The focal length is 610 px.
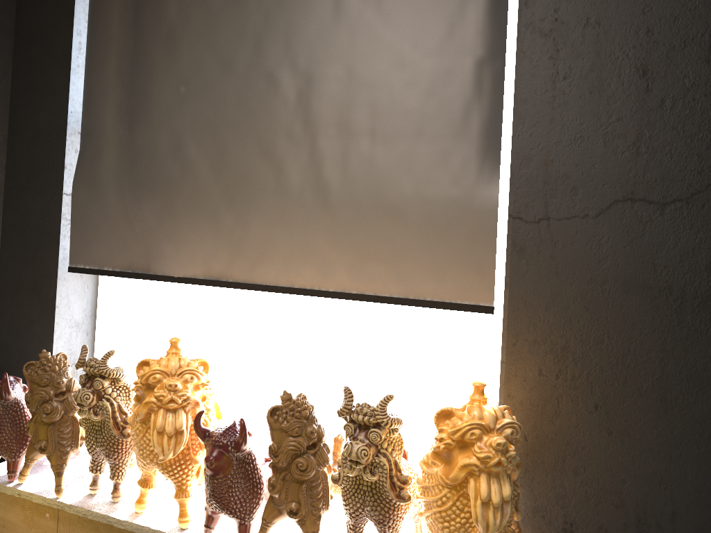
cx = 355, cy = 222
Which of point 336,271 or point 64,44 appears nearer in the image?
point 336,271

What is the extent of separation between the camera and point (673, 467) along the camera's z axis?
1893 millimetres

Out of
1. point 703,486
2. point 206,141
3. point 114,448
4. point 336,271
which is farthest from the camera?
point 206,141

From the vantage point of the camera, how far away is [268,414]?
1922mm

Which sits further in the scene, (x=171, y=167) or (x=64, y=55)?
(x=64, y=55)

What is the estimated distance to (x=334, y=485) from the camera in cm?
213

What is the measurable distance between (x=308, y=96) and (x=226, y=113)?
0.42 m

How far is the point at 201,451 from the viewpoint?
7.09ft

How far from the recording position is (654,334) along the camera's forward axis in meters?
1.93

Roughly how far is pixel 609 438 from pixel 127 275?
7.36ft

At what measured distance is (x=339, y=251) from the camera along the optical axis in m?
2.59

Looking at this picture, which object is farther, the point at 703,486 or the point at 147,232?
the point at 147,232

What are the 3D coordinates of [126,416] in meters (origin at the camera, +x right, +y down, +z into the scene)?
(-0.85, 0.72, 2.28)

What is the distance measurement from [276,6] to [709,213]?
1928 millimetres

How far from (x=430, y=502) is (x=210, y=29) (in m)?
2.23

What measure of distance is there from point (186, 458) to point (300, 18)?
1.84 metres

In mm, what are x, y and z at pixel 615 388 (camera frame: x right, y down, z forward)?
(832, 534, 1964)

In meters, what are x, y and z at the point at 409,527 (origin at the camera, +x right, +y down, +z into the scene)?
(0.20, 1.11, 2.23)

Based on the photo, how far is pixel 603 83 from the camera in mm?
2015

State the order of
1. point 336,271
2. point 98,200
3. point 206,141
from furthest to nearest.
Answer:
point 98,200 > point 206,141 > point 336,271

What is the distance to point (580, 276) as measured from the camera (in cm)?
202

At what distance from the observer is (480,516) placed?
162 centimetres

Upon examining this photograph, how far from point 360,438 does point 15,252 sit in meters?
2.43
